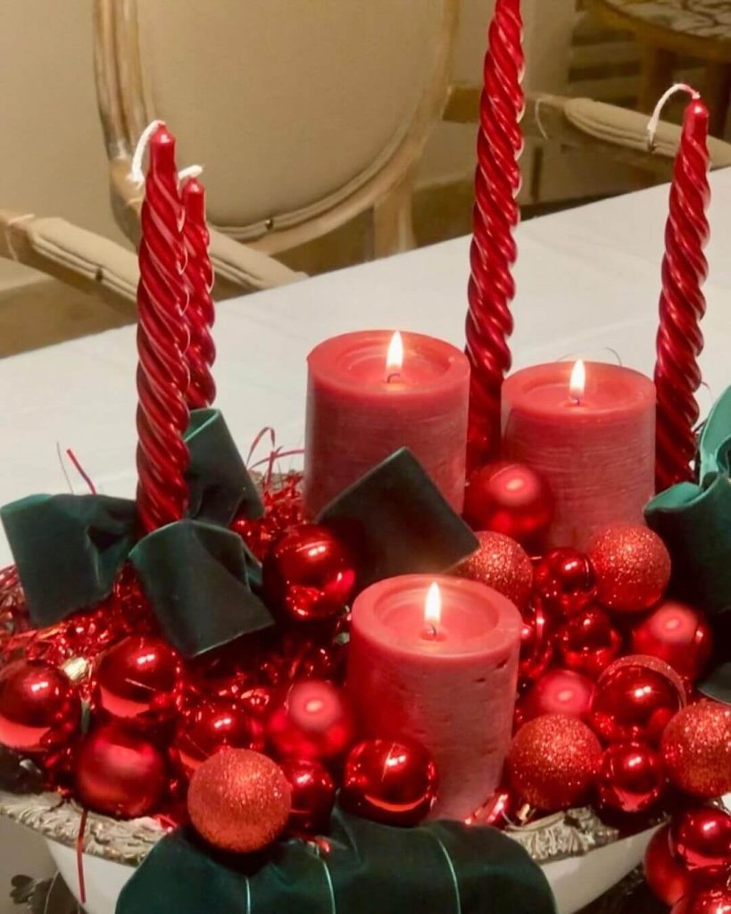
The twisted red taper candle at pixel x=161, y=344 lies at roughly 85.2cm from the camera.
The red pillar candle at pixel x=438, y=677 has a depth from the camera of 82.8cm.
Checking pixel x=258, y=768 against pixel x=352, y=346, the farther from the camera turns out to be pixel x=352, y=346.
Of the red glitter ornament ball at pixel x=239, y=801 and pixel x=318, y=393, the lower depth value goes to the red glitter ornament ball at pixel x=239, y=801.
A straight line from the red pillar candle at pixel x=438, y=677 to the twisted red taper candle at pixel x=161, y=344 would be 18.8cm long.
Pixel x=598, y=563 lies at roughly 92.2cm from the camera.
